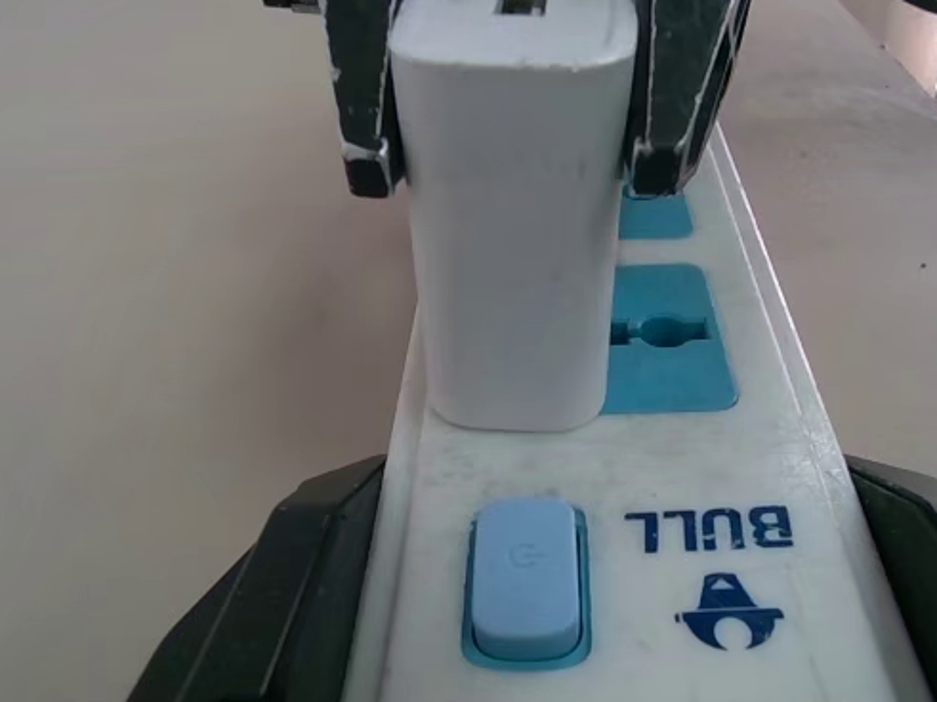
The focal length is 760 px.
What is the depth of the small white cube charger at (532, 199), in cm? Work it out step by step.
Physical size ≈ 2.1 cm
Opposite edges: (411, 199), (621, 199)
Size in pixels = 621 - 411 = 210 px
Distance = focal length · physical size / size in pixels = 760 · 2.1 / 210 = 7.6 cm
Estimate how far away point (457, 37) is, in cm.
6.8
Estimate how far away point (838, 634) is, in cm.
7.5
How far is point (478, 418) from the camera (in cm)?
9.5
